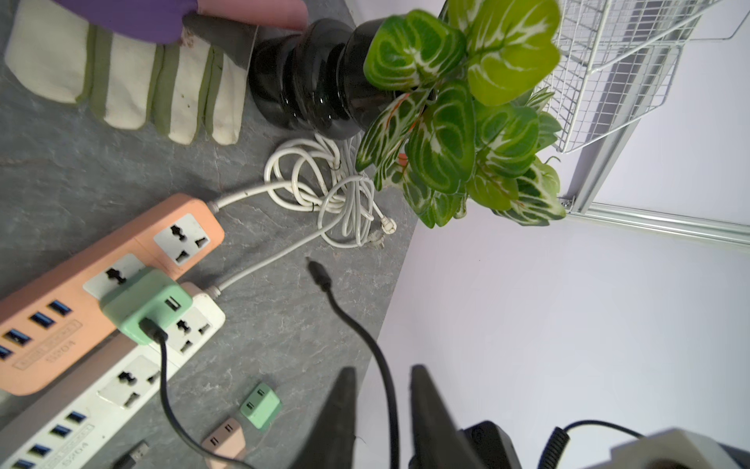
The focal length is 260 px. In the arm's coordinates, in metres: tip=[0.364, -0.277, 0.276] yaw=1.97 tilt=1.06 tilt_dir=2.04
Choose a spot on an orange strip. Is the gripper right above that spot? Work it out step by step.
Orange strip: pixel (80, 268)
Going straight down, the gripper lands at: (115, 240)
Error right in the image ≈ -0.022 m
Error up in the image ≈ -0.010 m
Image right, in the arm's axes = (cos(yaw), sin(yaw)) = (cos(1.97), sin(1.97)) = (-0.389, 0.921)
Image up, in the arm's axes = (-sin(yaw), cos(yaw)) = (-0.921, -0.389)
Move = error right * image right + error up * image up = -0.022 * (-0.389, 0.921) + (-0.010) * (-0.921, -0.389) = (0.018, -0.016) m
New position = tip + move = (0.364, -0.277) + (0.018, -0.016) = (0.382, -0.293) m
Length of the move = sqrt(0.018^2 + (-0.016)^2) = 0.024 m
Lined up (within 0.02 m)? 0.024 >= 0.02, so no
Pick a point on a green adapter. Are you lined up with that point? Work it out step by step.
Green adapter: pixel (137, 308)
Going straight down, the gripper lands at: (115, 240)
Error right in the image ≈ -0.014 m, after correcting for the viewing angle (in raw pixels, the point is right of the landing spot)
Error up in the image ≈ -0.030 m
Image right, in the arm's axes = (cos(yaw), sin(yaw)) = (cos(1.97), sin(1.97)) = (-0.389, 0.921)
Image up, in the arm's axes = (-sin(yaw), cos(yaw)) = (-0.921, -0.389)
Move = error right * image right + error up * image up = -0.014 * (-0.389, 0.921) + (-0.030) * (-0.921, -0.389) = (0.033, -0.001) m
New position = tip + move = (0.364, -0.277) + (0.033, -0.001) = (0.397, -0.278) m
Length of the move = sqrt(0.033^2 + (-0.001)^2) = 0.033 m
Lined up (within 0.02 m)? 0.033 >= 0.02, so no
